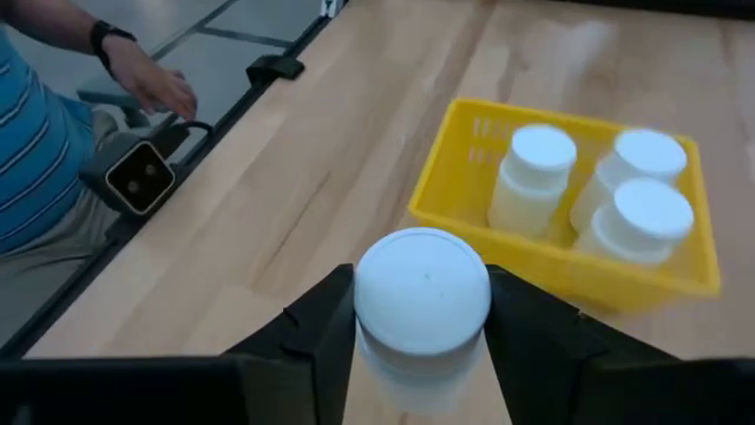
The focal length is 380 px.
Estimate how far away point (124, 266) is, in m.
0.275
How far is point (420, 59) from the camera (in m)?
0.407
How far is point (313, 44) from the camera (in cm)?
44.2
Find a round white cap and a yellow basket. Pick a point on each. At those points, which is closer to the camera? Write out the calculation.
Round white cap: at (422, 281), depth ≈ 10.2 cm
Yellow basket: at (622, 287), depth ≈ 20.2 cm
Depths: 10.2 < 20.2
Closer: round white cap
